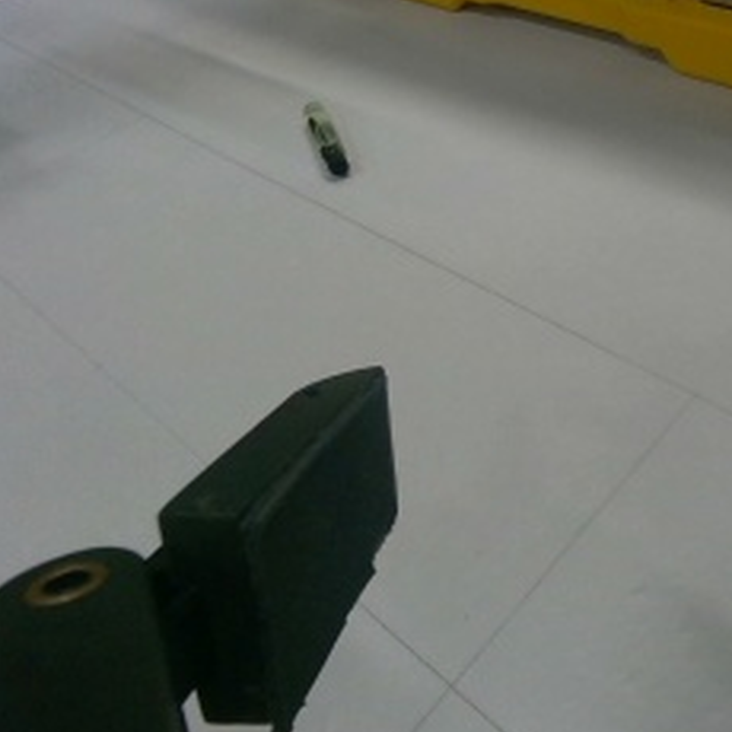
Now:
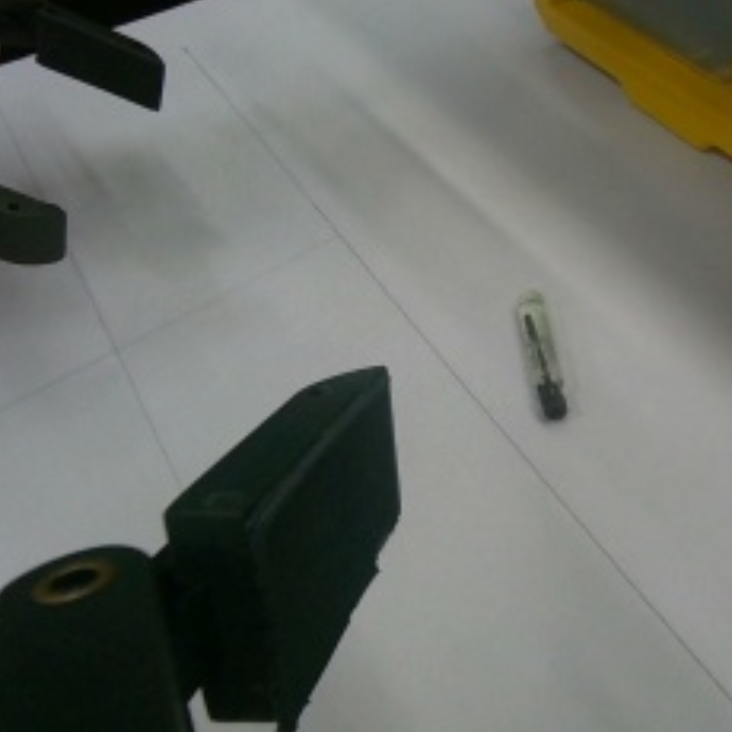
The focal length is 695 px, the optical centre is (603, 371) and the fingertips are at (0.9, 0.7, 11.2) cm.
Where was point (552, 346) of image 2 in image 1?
[332, 130]
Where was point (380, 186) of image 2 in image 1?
[179, 80]
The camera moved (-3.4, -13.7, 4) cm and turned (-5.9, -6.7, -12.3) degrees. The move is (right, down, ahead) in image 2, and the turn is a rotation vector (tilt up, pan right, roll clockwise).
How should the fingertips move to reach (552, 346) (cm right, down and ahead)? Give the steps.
In image 1: (332, 130)
Lens distortion: small
With the camera's turn undone = (332, 130) rotated by (5.9, 6.7, 12.3) degrees = (476, 12)
Shift in y = 12 - 346 = -334 px
Pixels from centre = 12 - 371 = -359 px
Depth = (focal length × move down - pixels from centre × move ahead) / shift = (695 × (-13.7) - (-359) × 4) / (-334) = (-9521.5 - (-1436)) / (-334) = -8085.5 / (-334) = 24.2 cm
Right of the camera = (x - centre x) × depth / focal length = (552 - 603) × 24.2 / 695 = -1.8 cm
Down from the camera = (y - centre y) × depth / focal length = (346 - 371) × 24.2 / 695 = -0.9 cm
From the fingertips = (right, down, depth) - fingertips = (-1.8, -0.9, 24.2) - (0.9, 0.7, 11.2) = (-2.7, -1.6, 13.0) cm
Would the fingertips close on that exact spot? no
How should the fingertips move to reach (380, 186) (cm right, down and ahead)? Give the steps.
In image 1: (179, 80)
Lens distortion: small
With the camera's turn undone = (179, 80) rotated by (5.9, 6.7, 12.3) degrees = (341, -65)
Shift in y = -65 - 186 = -251 px
Pixels from centre = -65 - 371 = -436 px
Depth = (focal length × move down - pixels from centre × move ahead) / shift = (695 × (-13.7) - (-436) × 4) / (-251) = (-9521.5 - (-1744)) / (-251) = -7777.5 / (-251) = 31.0 cm
Right of the camera = (x - centre x) × depth / focal length = (380 - 603) × 31.0 / 695 = -9.9 cm
Down from the camera = (y - centre y) × depth / focal length = (186 - 371) × 31.0 / 695 = -8.3 cm
From the fingertips = (right, down, depth) - fingertips = (-9.9, -8.3, 31.0) - (0.9, 0.7, 11.2) = (-10.8, -9.0, 19.8) cm
Would the fingertips close on that exact spot? no
